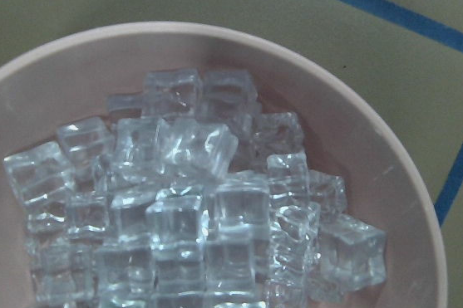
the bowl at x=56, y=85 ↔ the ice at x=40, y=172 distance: 49 millimetres.
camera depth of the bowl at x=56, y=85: 149 millimetres.
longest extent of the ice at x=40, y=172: 41 millimetres.
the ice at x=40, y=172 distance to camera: 176 millimetres.
